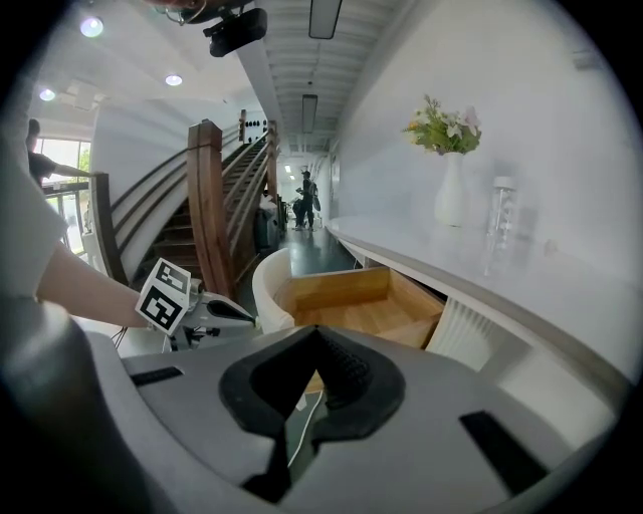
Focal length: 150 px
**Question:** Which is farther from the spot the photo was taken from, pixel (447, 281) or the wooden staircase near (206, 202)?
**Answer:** the wooden staircase near (206, 202)

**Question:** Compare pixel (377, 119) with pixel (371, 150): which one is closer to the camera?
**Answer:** pixel (377, 119)

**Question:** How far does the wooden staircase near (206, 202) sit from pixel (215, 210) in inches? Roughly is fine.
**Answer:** 3 in

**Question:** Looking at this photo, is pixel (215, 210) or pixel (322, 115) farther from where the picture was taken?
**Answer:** pixel (322, 115)

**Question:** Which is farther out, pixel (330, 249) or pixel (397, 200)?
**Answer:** pixel (330, 249)

